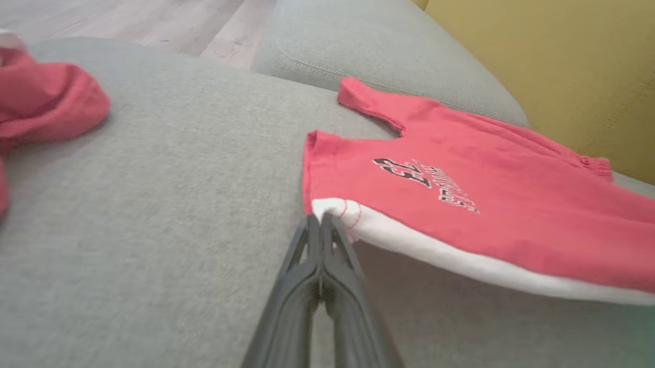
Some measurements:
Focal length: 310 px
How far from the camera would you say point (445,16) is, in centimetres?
Roughly 118.8 cm from the viewpoint.

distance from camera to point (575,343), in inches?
About 6.7 in from the camera.

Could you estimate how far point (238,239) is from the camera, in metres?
0.160 m.

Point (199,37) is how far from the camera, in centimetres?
Estimated at 129.7 cm.

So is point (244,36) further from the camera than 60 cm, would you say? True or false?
True.

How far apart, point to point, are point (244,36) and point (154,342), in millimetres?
My estimate is 1563 mm.

